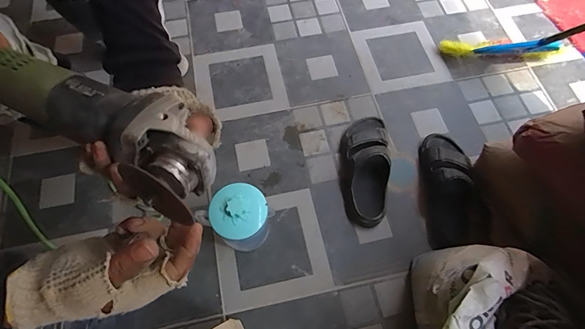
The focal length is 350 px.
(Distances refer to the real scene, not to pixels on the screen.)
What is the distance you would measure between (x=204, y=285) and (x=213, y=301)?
4.2cm

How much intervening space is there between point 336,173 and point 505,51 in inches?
23.83

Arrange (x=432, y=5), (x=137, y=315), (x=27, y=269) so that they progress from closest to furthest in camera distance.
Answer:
(x=27, y=269), (x=137, y=315), (x=432, y=5)

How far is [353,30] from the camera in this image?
3.861 ft

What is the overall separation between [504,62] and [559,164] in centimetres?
57.9

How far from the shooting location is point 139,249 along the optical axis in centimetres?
26.9

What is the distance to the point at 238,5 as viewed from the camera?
4.065 ft

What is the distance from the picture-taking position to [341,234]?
86.9 centimetres

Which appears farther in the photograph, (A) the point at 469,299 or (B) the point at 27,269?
(A) the point at 469,299

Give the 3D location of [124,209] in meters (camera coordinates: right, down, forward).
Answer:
(-0.415, 0.112, 0.876)

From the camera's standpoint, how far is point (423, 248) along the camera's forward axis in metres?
0.852

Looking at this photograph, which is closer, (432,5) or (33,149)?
(33,149)

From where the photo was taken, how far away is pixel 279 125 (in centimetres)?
100.7

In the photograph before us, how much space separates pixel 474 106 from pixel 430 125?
7.18 inches

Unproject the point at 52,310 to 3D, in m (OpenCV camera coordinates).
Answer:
(-0.189, 0.114, 0.278)

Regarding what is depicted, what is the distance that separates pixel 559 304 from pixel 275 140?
697 millimetres

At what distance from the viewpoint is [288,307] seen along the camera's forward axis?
802 mm

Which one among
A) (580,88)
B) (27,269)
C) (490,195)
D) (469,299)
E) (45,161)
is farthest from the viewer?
(580,88)

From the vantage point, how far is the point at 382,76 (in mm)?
1115

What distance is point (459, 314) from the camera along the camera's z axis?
0.527m

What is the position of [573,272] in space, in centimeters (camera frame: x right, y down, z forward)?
(54.7, 21.0, 68.8)

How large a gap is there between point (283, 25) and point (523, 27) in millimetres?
819

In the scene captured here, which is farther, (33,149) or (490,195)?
(33,149)
